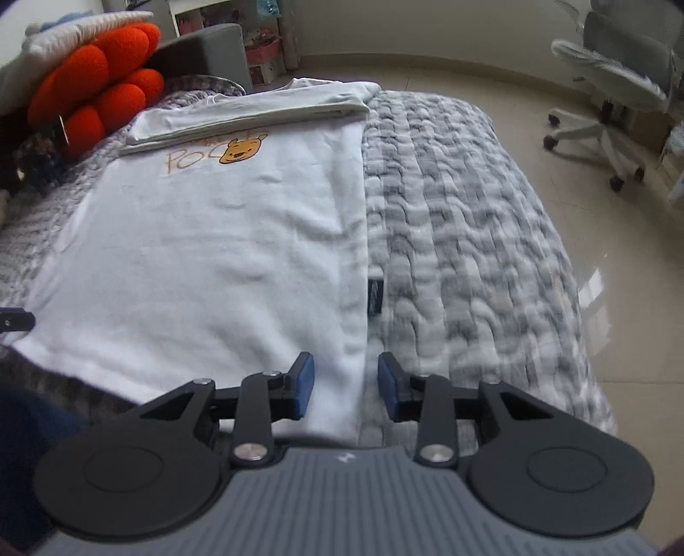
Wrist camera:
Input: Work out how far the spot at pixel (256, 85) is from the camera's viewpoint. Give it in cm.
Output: It's about 164.1 centimeters away.
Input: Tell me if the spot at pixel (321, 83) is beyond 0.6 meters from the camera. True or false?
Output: False
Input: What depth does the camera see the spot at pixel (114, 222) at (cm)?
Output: That's 26.3 centimeters.
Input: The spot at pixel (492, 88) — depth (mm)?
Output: Maybe 1430 millimeters.
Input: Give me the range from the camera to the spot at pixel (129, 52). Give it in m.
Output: Estimated at 0.402 meters.
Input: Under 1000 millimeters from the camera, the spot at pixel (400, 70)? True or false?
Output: False
